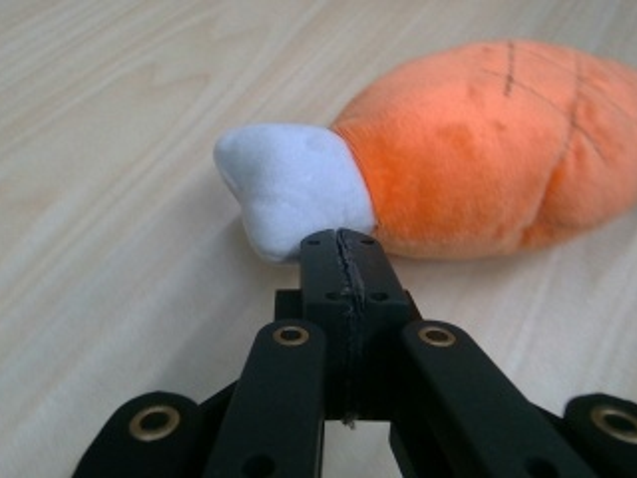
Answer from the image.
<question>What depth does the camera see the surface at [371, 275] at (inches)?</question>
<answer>3.4 in</answer>
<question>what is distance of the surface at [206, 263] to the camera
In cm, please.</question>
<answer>14.4 cm</answer>
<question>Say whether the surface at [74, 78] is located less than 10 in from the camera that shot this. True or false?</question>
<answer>true</answer>
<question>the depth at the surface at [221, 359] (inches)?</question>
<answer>5.2 in</answer>
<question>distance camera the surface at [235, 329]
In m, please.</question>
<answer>0.136 m</answer>
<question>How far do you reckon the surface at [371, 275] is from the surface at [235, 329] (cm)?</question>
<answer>6.5 cm</answer>
